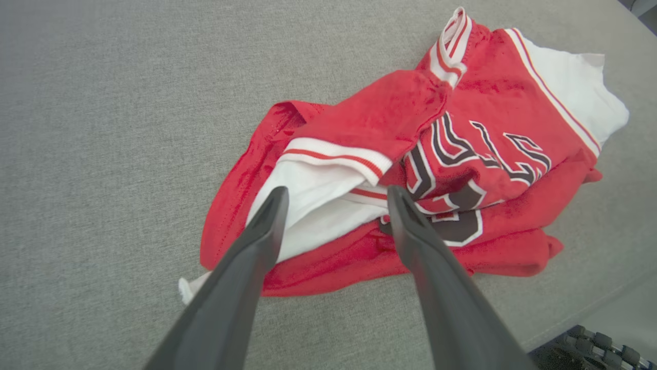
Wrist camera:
Estimate depth: the point at (417, 348).
About 16.4 cm
How far away from the viewer does the point at (84, 353) sit?
About 13.6 cm
Please determine whether the point at (273, 52) is closer to the camera than the white sleeve at pixel (318, 185). Return a boolean.
False
